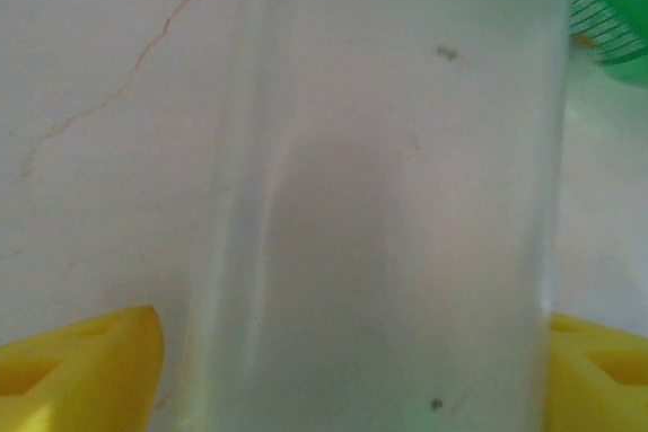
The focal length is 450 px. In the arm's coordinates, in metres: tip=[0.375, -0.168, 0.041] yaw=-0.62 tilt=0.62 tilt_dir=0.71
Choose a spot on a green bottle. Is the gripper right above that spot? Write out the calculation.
Green bottle: pixel (623, 19)
Spot straight below the gripper: (311, 312)
Offset right in the image ~ 0.063 m
Offset up in the image ~ 0.063 m
Image right, in the arm's axes = (cos(yaw), sin(yaw)) = (cos(-0.62), sin(-0.62)) = (0.814, -0.581)
Image up, in the arm's axes = (-sin(yaw), cos(yaw)) = (0.581, 0.814)
Move = offset right * image right + offset up * image up = 0.063 * (0.814, -0.581) + 0.063 * (0.581, 0.814) = (0.088, 0.015) m
Goal = tip + move = (0.375, -0.168) + (0.088, 0.015) = (0.463, -0.153) m
Length of the move = sqrt(0.088**2 + 0.015**2) = 0.089 m
Lined up (within 0.02 m)? 0.089 >= 0.02, so no
